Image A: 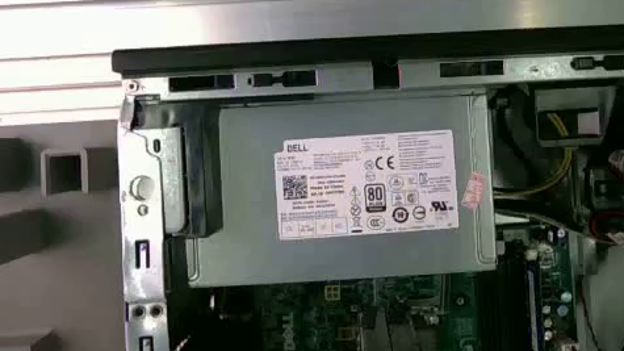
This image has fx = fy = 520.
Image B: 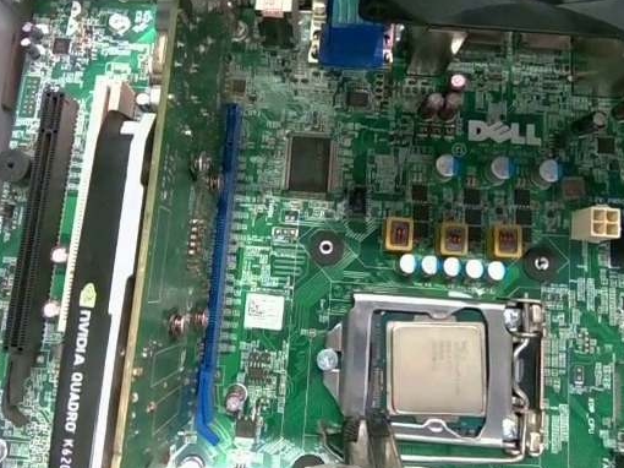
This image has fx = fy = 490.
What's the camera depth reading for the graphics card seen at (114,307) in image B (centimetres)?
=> 9.7 centimeters.
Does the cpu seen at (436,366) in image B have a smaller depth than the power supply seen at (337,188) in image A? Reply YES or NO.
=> YES.
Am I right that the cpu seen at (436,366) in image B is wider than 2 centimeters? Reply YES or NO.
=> YES.
